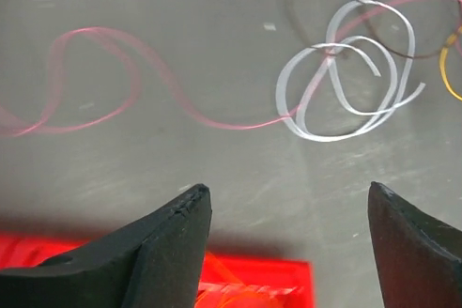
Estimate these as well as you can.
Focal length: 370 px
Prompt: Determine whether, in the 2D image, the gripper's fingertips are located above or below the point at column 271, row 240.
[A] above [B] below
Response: [A] above

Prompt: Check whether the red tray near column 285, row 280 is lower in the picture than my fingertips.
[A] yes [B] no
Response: [A] yes

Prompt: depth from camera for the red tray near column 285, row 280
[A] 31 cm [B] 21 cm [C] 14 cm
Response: [A] 31 cm

